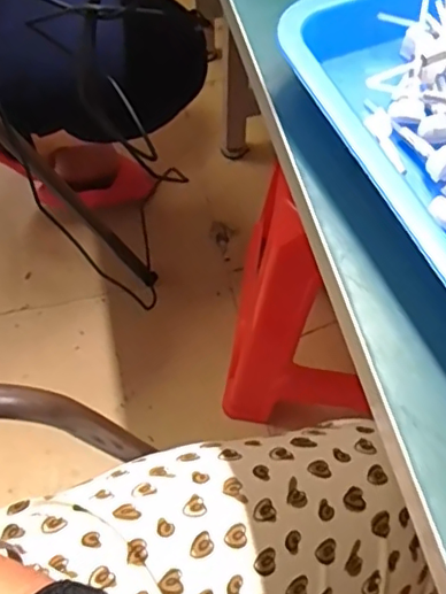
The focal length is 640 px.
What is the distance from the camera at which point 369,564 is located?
478mm

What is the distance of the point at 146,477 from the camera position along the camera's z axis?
1.604ft

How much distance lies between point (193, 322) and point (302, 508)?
686mm

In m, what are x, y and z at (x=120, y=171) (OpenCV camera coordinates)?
(-0.195, -0.238, 1.202)

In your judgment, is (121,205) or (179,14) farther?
(121,205)

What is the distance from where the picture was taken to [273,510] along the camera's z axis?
0.469 metres

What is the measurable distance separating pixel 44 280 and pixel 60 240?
0.082 meters

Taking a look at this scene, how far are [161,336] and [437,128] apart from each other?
0.859 metres

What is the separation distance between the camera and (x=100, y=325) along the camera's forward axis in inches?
44.88

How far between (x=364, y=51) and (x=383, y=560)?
361 mm

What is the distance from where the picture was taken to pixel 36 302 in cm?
118.3

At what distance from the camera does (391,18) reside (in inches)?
14.34

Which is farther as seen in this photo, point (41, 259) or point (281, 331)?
point (41, 259)

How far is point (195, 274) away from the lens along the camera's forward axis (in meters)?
1.204

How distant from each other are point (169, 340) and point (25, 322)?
261mm

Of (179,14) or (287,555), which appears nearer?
(287,555)

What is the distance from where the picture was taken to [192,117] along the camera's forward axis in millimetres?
1336

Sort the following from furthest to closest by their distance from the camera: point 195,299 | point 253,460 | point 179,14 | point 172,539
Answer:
point 195,299 > point 179,14 > point 253,460 > point 172,539

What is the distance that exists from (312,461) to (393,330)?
0.249 meters

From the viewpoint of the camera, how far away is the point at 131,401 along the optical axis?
1065 mm

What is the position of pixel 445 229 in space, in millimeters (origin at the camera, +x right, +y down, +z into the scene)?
(105, -32, 305)

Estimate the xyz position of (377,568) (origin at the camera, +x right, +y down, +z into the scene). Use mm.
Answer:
(114, 200, 482)

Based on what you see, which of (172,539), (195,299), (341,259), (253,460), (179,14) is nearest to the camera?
(341,259)
